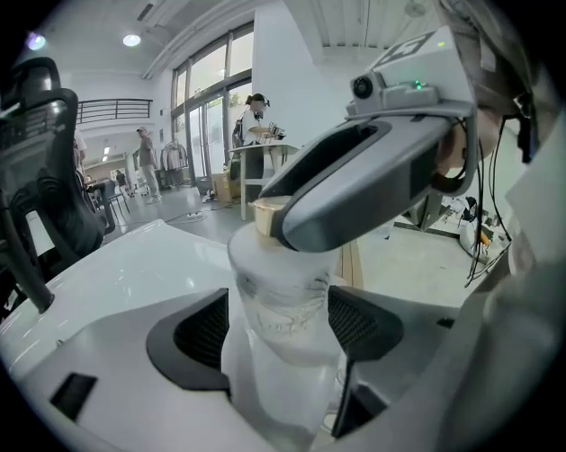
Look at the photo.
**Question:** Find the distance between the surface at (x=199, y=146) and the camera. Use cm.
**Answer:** Roughly 315.2cm.

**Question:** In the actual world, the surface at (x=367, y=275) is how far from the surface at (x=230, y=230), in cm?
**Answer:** Roughly 140.3cm.

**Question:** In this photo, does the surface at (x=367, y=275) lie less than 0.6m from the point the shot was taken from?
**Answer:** No.

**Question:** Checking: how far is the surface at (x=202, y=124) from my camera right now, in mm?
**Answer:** Roughly 2841mm.

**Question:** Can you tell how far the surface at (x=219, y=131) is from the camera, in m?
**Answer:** Roughly 2.793m.

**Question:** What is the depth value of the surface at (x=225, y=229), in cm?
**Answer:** Roughly 136.1cm.

